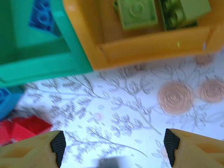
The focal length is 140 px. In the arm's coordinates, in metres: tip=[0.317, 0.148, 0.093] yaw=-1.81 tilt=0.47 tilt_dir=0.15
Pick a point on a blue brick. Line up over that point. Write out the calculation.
Blue brick: at (40, 17)
Where the gripper would land: (125, 112)
Offset right in the picture: about -0.092 m
Offset up in the picture: about 0.113 m
Picture right, in the arm's axes = (cos(yaw), sin(yaw)) = (cos(-1.81), sin(-1.81)) = (-0.237, -0.972)
Picture up, in the arm's axes = (-sin(yaw), cos(yaw)) = (0.972, -0.237)
Move = offset right * picture right + offset up * picture up = -0.092 * (-0.237, -0.972) + 0.113 * (0.972, -0.237) = (0.132, 0.063) m
New position = tip + move = (0.317, 0.148) + (0.132, 0.063) = (0.449, 0.211) m
Distance to move = sqrt(0.132^2 + 0.063^2) = 0.146 m
Lined up already (within 0.02 m)? 0.146 >= 0.02, so no
